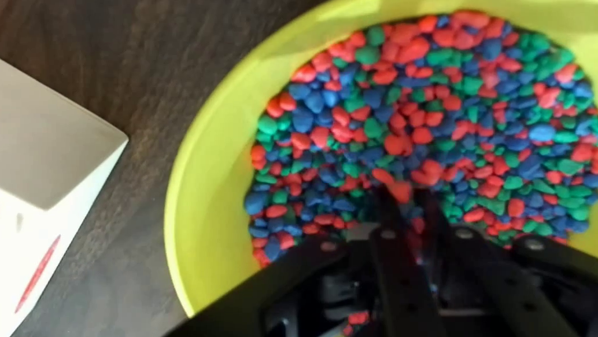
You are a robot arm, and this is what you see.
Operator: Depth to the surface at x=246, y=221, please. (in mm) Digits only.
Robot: 184
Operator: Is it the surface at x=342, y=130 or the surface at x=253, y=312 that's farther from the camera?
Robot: surface at x=342, y=130
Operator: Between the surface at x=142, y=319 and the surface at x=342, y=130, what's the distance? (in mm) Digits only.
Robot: 191
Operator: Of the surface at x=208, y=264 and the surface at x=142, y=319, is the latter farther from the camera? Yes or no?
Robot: Yes.
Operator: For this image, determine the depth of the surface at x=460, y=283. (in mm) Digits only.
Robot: 112
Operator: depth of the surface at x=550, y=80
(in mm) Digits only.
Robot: 127
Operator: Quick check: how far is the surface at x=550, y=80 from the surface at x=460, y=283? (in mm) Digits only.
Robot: 70
